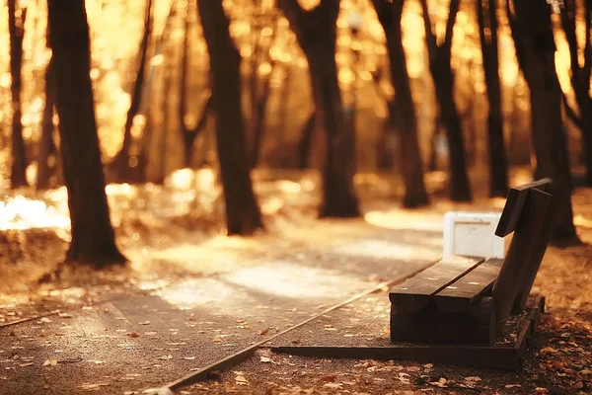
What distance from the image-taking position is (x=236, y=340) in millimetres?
7699

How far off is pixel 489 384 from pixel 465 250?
3.53m

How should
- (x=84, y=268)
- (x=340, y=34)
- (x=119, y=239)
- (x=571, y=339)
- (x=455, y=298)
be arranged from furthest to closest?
(x=340, y=34) > (x=119, y=239) > (x=84, y=268) > (x=571, y=339) > (x=455, y=298)

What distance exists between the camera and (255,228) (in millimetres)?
17812

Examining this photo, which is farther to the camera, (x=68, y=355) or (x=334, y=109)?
(x=334, y=109)

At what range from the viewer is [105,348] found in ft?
24.3

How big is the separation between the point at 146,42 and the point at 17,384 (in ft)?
59.5

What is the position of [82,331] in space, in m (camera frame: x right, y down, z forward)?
(-2.04, 1.28, 8.11)

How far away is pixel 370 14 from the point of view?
28141 millimetres

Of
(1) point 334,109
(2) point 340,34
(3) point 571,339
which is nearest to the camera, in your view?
(3) point 571,339

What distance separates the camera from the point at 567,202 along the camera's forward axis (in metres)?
14.4

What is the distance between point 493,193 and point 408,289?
20.5 metres

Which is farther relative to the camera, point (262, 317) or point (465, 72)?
point (465, 72)

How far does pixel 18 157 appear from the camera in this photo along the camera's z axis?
20.7m

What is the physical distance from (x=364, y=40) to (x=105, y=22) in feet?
33.7

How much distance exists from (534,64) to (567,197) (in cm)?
232

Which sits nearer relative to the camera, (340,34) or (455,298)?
(455,298)

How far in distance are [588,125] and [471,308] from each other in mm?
12630

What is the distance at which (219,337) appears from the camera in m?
7.83

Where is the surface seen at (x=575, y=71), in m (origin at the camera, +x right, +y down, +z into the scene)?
(5.16, -2.32, 15.66)

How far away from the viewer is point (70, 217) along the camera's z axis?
41.4 ft

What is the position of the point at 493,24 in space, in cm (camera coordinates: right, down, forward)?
(430, -377, 1847)

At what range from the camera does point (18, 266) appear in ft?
44.5
